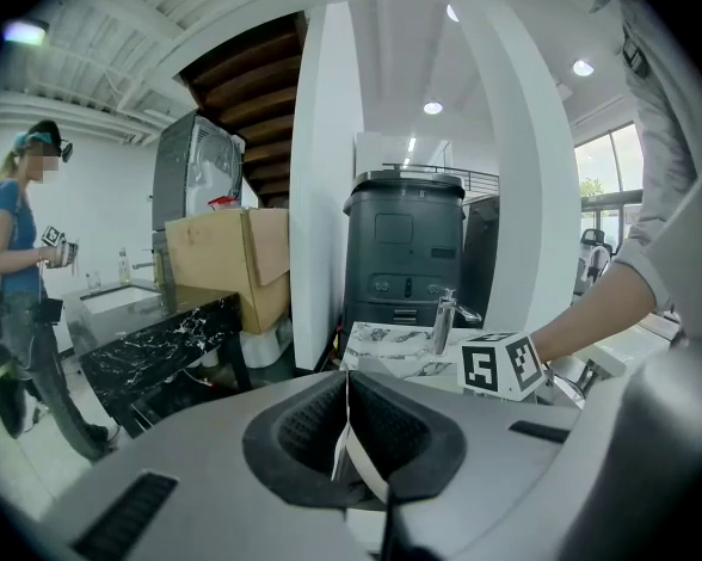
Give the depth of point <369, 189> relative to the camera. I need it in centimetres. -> 75.5 cm.
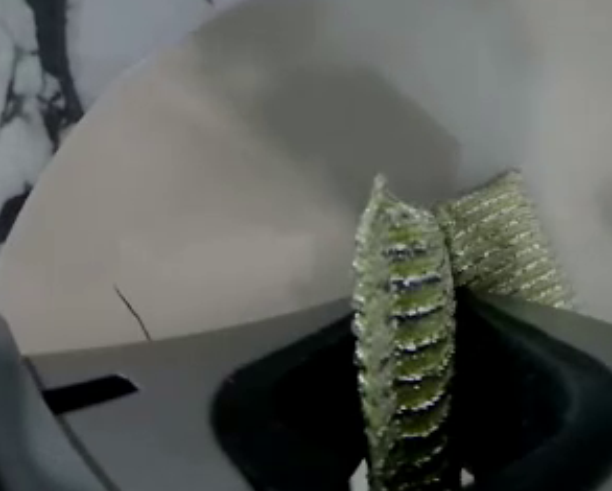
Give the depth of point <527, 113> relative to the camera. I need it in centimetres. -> 8.2 cm.
